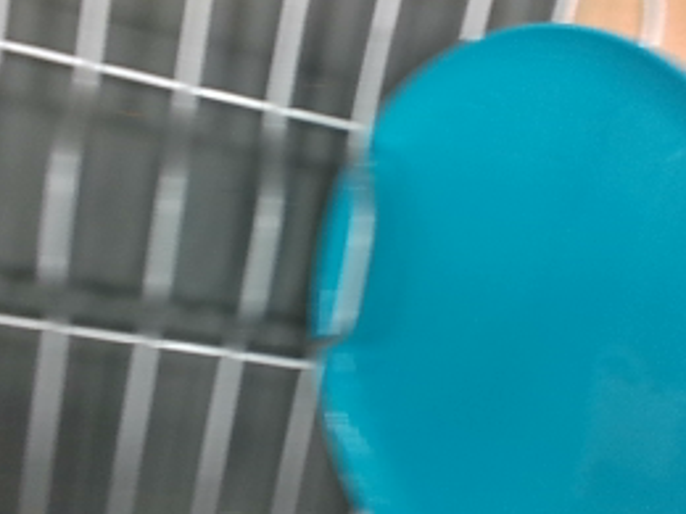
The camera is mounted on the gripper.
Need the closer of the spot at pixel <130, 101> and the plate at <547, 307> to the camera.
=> the plate at <547, 307>
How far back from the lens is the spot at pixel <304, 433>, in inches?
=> approximately 12.6 in
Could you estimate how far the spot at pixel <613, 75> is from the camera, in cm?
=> approximately 21.0 cm
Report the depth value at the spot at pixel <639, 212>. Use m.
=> approximately 0.207 m
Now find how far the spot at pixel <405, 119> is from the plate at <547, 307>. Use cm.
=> approximately 8.1 cm
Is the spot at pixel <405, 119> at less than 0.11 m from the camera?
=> no
